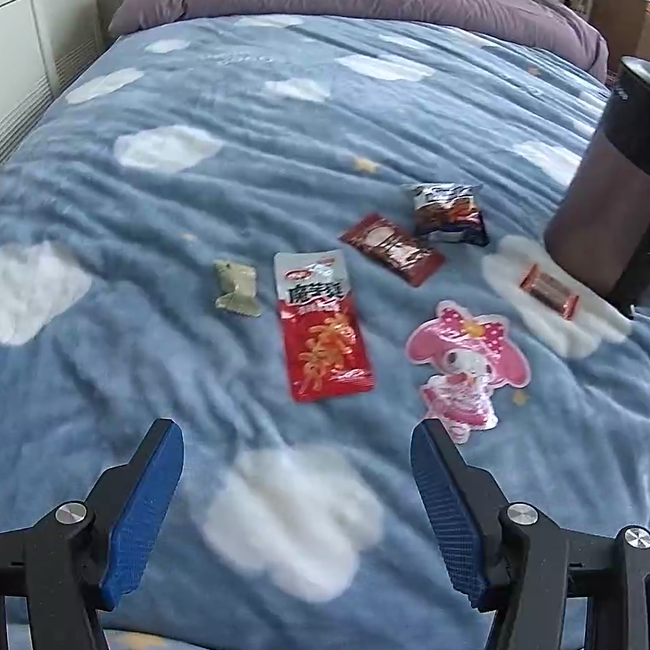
Query: If this photo were flipped upside down, would the dark kettle appear below the pink character-shaped pack?
Result: yes
Query: Scanning the image from left to right, is the tall red packet at pixel [323, 326] passed before the pink character-shaped pack?
Result: yes
Query: Taking error as where the robot ended minus where it should be, in image x increasing rightward: if it should be at the tall red packet at pixel [323, 326] but ended at the dark kettle, is the error positive or negative?
Result: positive
Query: If you pan a magnifier upward starting at the photo's bottom edge, which of the pink character-shaped pack or the dark kettle does it pass over first?
Result: the pink character-shaped pack
Query: To make the centring error on the dark kettle worse, should the camera be rotated right or left?
Result: left
Query: Which way should the pink character-shaped pack slide to get closer to the centre of the photo, left or right?
Result: left
